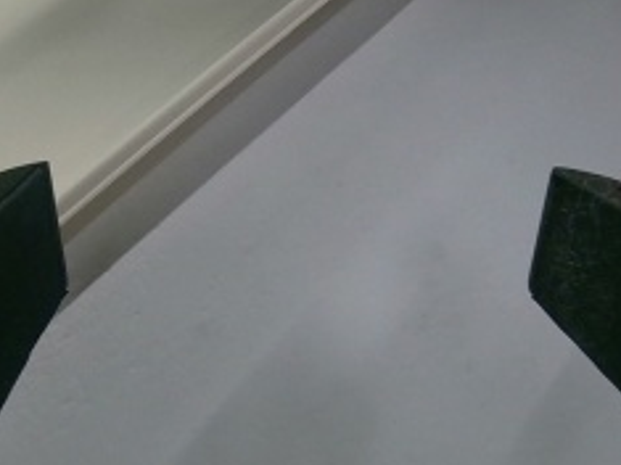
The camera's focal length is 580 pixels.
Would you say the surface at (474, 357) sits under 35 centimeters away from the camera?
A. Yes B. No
A.
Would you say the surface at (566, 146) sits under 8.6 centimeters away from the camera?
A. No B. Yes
A.
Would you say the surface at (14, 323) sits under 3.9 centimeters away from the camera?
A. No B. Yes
A.
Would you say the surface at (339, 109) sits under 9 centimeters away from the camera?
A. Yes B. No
B.
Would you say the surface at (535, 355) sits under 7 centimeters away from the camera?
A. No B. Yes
A.
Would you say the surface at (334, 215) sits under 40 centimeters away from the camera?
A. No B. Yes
B.
